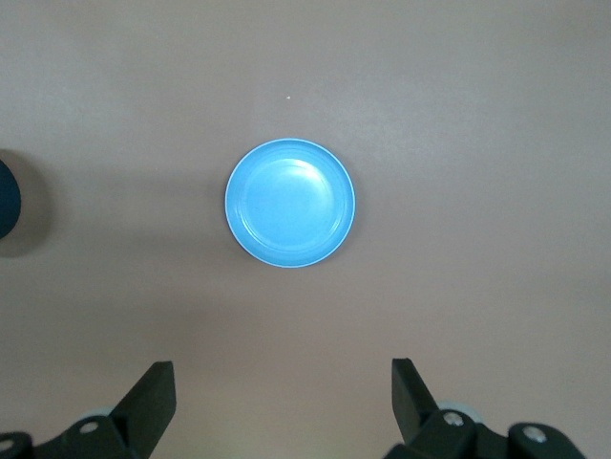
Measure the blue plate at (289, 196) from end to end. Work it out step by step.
True size ≈ 19.7 cm
Edge pixels: (225, 203), (354, 203)
Size in the image = 354 - 225 = 129 px
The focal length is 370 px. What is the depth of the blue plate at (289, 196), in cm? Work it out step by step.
Distance from the camera = focal length × true size / size in the image = 370 × 19.7 / 129 = 56.5 cm
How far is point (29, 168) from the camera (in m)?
0.576
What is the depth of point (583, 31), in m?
0.528
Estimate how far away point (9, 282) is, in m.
0.617
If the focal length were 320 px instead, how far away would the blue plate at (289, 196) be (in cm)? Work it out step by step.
Distance from the camera = focal length × true size / size in the image = 320 × 19.7 / 129 = 48.9 cm
